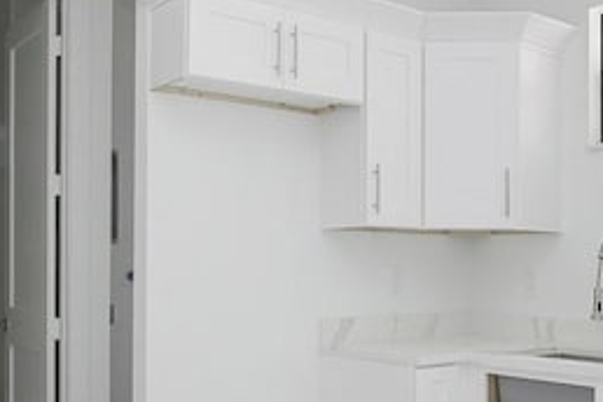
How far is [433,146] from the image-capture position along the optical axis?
3543mm

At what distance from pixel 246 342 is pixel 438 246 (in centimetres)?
107

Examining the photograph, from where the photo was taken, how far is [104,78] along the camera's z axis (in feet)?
14.0

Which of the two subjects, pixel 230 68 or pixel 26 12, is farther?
pixel 26 12

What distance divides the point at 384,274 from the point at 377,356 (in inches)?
23.9

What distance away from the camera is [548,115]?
3.62 meters

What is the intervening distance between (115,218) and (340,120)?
2.17 metres

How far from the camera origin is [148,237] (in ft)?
10.6

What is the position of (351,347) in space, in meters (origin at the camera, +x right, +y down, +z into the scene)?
(0.21, 0.59, 3.53)

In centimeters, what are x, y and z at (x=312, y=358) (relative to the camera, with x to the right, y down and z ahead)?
(5, 64, 360)

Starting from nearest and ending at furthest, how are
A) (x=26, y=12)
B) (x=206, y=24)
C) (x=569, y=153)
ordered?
(x=206, y=24), (x=569, y=153), (x=26, y=12)

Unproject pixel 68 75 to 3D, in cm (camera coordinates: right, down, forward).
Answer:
(-101, -55, 420)

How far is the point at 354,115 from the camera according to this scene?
3.47 metres

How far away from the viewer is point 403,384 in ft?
10.4

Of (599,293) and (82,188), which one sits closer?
(599,293)

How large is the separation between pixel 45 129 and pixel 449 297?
78.6 inches

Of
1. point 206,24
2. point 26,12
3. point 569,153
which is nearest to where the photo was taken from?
point 206,24

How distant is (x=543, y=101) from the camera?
11.8 ft

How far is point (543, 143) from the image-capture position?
11.8ft

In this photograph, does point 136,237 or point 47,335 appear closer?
point 136,237

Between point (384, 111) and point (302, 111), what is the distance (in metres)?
0.35

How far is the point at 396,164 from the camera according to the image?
11.4 ft

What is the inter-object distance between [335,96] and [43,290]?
179 cm
